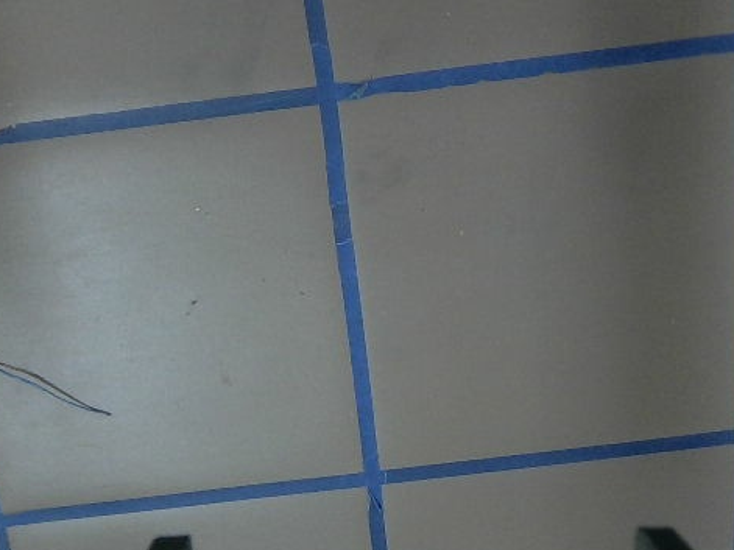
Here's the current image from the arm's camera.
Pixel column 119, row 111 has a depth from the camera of 40.2 cm.
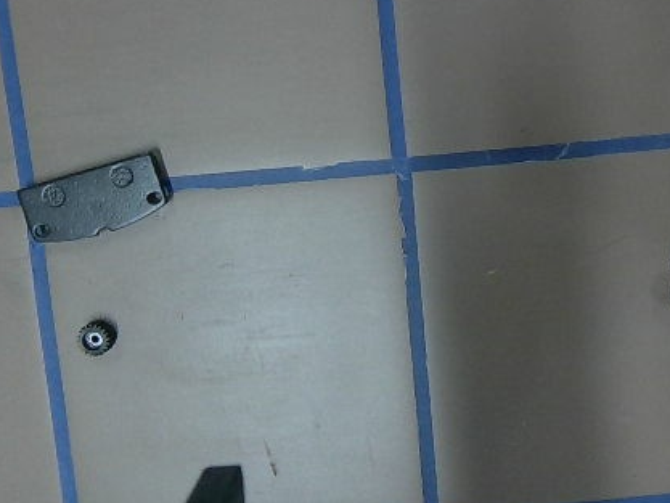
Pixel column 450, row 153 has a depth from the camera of 46.7 cm.
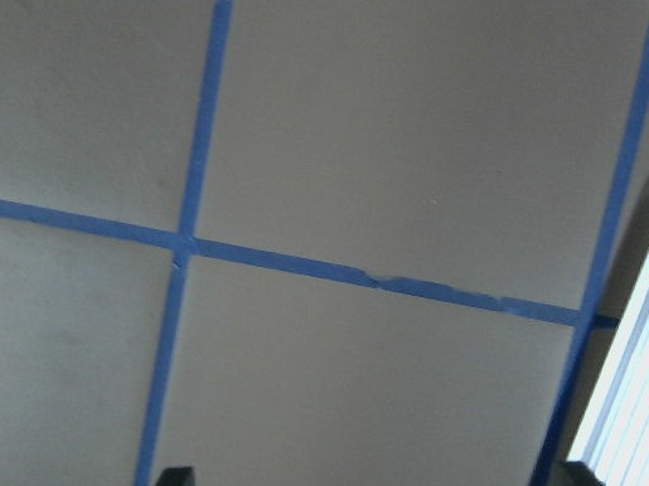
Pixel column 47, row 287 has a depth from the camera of 34.4 cm.
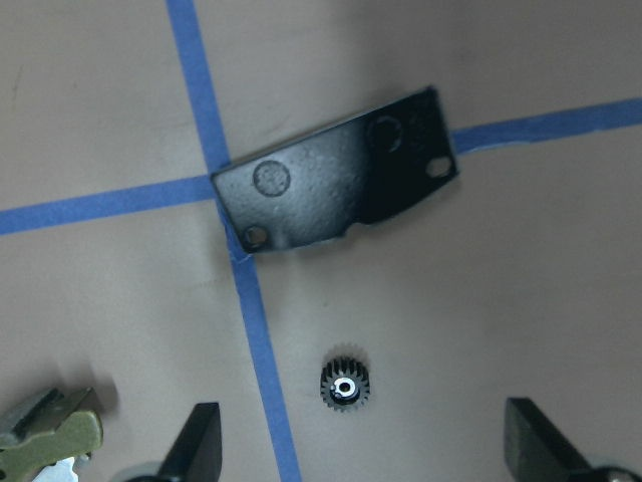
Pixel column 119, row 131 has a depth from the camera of 18.2 cm.
